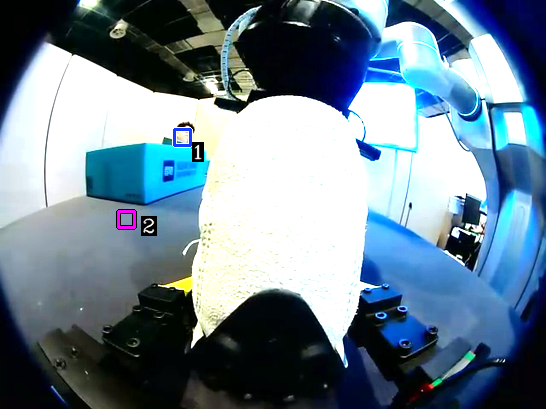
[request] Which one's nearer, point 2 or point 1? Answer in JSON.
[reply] {"value": "point 2"}
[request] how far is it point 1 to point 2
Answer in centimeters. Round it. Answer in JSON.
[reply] {"value_cm": 175}
